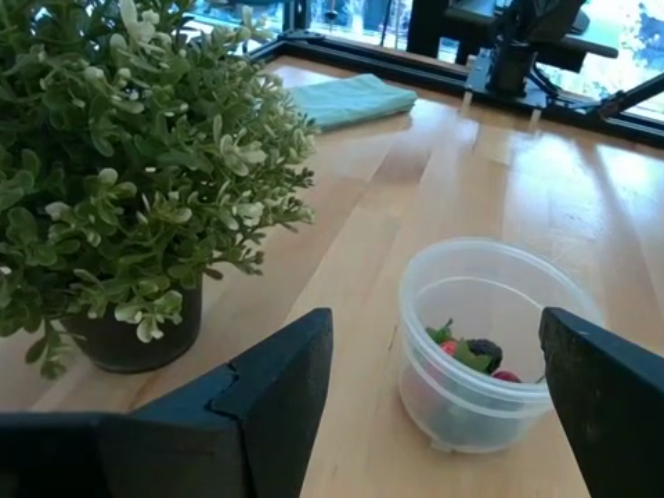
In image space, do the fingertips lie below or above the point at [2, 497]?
In the picture, the fingertips are above the point at [2, 497].
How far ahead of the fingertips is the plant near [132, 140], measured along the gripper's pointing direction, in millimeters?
61 mm more.
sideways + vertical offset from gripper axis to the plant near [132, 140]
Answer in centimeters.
The gripper should go 10.3 cm to the left and 4.0 cm up.
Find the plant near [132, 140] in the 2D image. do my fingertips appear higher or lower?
The fingertips are lower in the 2D image.
